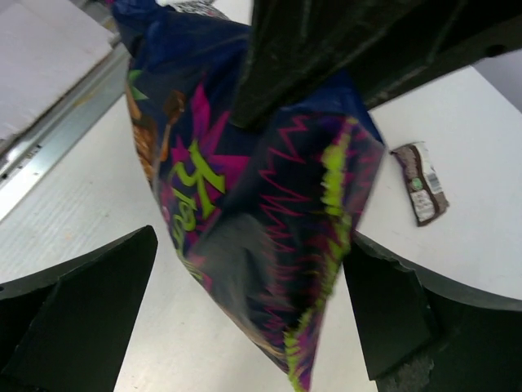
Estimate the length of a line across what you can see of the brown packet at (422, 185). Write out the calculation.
Physical size ≈ 11.5 cm
Endpoints: (407, 145), (435, 219)
Size in the image = √((435 - 407)² + (219 - 145)²) = 79 px
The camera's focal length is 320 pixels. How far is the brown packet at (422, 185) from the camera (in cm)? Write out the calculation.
Depth = focal length × physical size / size in the image = 320 × 11.5 / 79 = 46.6 cm
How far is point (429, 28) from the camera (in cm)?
9.9
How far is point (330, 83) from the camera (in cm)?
9.7
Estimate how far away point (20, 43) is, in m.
0.327
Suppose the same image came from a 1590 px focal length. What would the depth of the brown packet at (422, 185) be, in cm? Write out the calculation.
Depth = focal length × physical size / size in the image = 1590 × 11.5 / 79 = 231.5 cm
